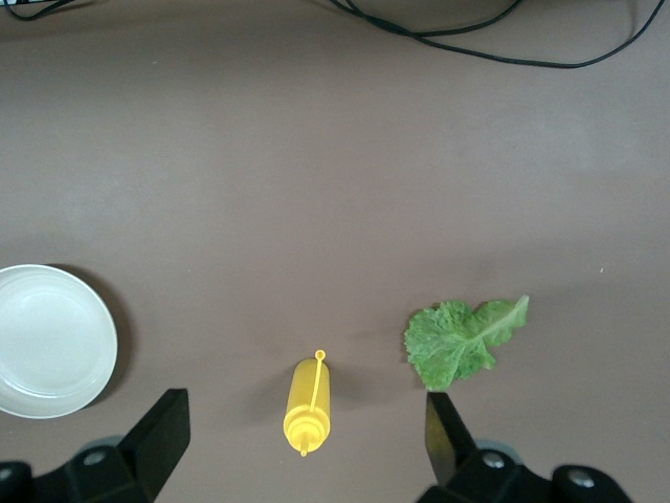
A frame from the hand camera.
Where does the leaf located at (450, 335) sit, left or right, with respect to the gripper? Use a full sentence.
With the gripper as reference, the leaf located at (450, 335) sits to the right.
Teleop check — nudging the hand 50 centimetres forward, would it still be short of the leaf located at (450, 335)?
no
How far are the gripper fingertips from the yellow squeeze bottle located at (308, 408) in centimeters? Use a full sentence.
The yellow squeeze bottle located at (308, 408) is located 27.2 centimetres from the end effector's fingertips.
